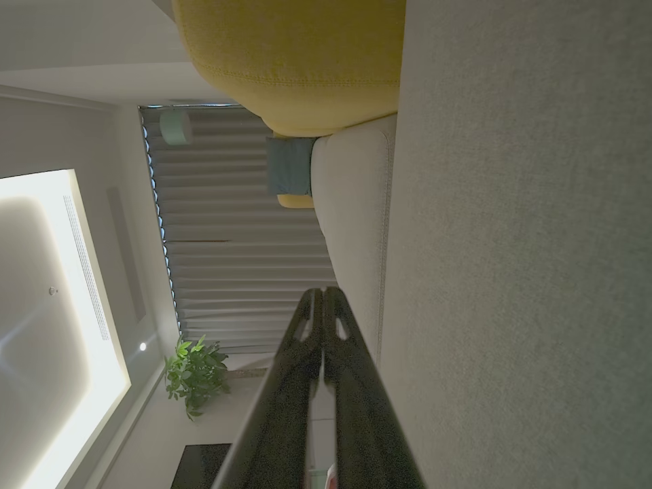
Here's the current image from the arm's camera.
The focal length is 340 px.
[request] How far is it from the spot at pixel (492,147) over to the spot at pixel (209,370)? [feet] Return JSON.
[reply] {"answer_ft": 12}
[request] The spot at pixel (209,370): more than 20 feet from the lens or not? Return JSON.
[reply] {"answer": false}
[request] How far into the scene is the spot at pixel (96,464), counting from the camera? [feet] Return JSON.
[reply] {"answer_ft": 9}
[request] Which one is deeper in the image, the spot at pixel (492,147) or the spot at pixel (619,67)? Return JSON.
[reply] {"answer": "spot at pixel (492,147)"}
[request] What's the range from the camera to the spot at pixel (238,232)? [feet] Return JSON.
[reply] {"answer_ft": 13}
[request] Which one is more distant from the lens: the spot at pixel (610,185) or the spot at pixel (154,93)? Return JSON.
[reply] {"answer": "spot at pixel (154,93)"}
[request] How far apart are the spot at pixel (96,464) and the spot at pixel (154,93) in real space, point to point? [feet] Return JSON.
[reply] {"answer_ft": 10}
